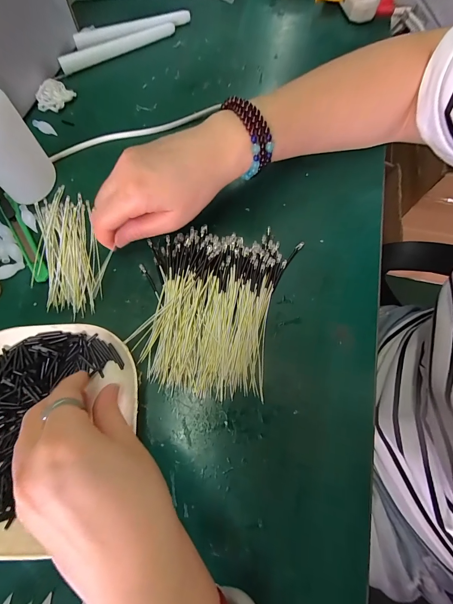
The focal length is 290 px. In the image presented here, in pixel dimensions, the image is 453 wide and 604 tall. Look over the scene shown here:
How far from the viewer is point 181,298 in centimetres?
22.1

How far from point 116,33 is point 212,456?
483mm

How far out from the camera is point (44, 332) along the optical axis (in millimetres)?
207

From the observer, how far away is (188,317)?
21.8cm

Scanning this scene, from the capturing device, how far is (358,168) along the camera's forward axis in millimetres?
303

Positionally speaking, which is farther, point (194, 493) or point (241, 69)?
point (241, 69)

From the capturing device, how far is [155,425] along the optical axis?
0.672 ft

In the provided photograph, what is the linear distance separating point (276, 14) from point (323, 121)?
256mm

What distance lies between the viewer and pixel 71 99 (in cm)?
31.4

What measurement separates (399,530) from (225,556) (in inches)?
9.52

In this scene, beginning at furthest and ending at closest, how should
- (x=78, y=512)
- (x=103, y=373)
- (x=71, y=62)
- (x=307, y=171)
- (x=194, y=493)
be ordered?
(x=71, y=62)
(x=307, y=171)
(x=103, y=373)
(x=194, y=493)
(x=78, y=512)

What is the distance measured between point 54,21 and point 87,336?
14.97 inches

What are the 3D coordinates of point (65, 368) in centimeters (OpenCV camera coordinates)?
(-12.6, 5.2, 20.7)

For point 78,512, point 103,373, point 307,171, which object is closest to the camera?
point 78,512

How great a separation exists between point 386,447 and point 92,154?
0.44 m

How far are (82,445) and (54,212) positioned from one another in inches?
8.81

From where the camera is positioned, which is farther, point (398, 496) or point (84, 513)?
point (398, 496)

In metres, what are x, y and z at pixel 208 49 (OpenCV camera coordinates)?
(-0.027, -0.316, 0.355)

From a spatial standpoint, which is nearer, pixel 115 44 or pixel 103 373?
pixel 103 373

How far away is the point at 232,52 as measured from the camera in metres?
0.35

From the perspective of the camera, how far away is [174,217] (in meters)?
0.22

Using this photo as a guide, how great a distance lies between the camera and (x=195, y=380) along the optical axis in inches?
8.38

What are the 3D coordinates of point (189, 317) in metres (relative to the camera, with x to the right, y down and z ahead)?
(-0.031, 0.012, 0.218)
